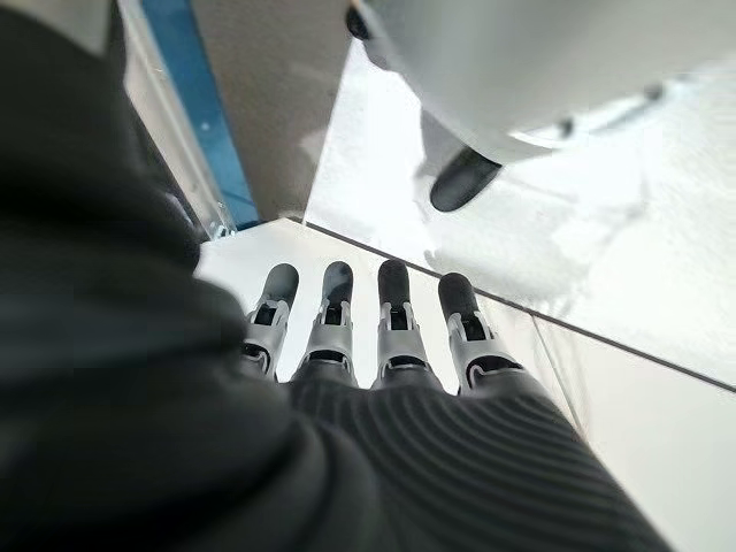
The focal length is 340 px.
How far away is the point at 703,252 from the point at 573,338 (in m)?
0.241

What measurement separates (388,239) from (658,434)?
441mm

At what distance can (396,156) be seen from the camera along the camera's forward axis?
1.920 feet

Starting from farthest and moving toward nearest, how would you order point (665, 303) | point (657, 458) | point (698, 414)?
point (665, 303), point (698, 414), point (657, 458)

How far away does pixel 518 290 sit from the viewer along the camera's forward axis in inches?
23.06

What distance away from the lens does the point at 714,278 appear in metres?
0.483

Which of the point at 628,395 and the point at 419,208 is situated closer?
the point at 628,395

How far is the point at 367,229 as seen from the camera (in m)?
0.641

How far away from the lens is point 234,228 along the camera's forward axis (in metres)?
0.479

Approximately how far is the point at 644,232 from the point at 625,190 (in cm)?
7.1

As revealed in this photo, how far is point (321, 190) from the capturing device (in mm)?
649

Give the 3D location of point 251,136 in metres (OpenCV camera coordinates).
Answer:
(-0.164, -0.266, 0.644)

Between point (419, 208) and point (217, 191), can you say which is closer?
point (217, 191)

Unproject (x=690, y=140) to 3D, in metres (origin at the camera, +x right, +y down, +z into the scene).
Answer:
(0.472, -0.182, 0.445)

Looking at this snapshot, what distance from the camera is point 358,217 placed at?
641mm

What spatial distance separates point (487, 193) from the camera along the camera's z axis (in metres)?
0.558

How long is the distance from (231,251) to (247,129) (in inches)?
12.98

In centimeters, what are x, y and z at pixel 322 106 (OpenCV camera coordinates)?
(-2.7, -29.1, 58.3)

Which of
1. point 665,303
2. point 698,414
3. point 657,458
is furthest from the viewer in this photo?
point 665,303

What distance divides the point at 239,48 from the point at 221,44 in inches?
1.57

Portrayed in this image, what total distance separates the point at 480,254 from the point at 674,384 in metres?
0.299

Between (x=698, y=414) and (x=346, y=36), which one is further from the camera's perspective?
(x=346, y=36)

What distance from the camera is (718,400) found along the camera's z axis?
39.9cm
